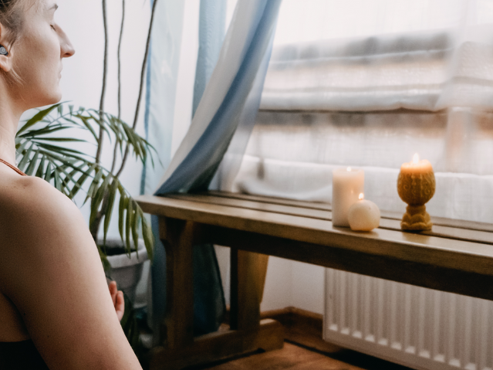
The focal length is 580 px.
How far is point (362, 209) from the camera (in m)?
1.33
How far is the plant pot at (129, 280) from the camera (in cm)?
188.7
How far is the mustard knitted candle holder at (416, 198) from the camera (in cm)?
132.2
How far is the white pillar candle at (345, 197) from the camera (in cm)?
139.9
